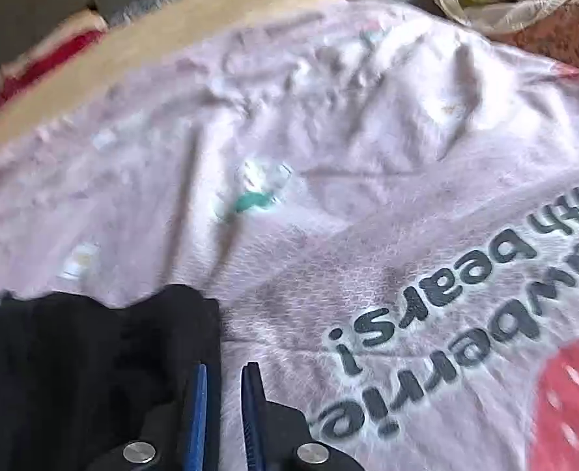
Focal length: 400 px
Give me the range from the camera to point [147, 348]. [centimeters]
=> roughly 14.2 cm
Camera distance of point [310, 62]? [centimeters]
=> roughly 38.0 cm
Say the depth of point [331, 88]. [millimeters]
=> roughly 331 mm
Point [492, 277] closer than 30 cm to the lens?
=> yes
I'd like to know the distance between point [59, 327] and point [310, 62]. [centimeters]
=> roughly 33.7 cm
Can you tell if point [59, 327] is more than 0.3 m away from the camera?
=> no
